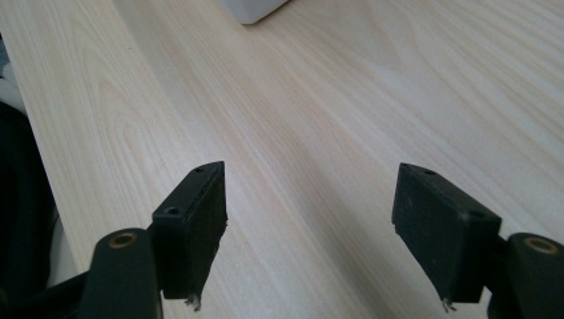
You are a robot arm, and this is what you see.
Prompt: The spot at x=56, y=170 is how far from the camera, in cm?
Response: 21.2 centimetres

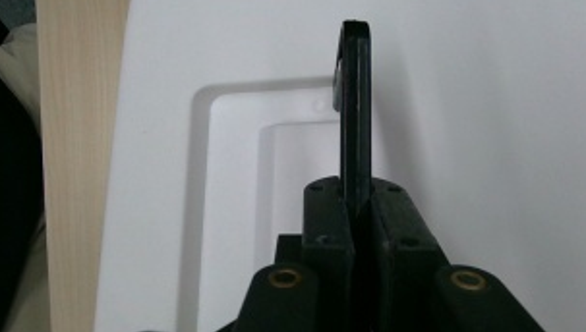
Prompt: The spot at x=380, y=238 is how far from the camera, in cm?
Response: 7.8 centimetres

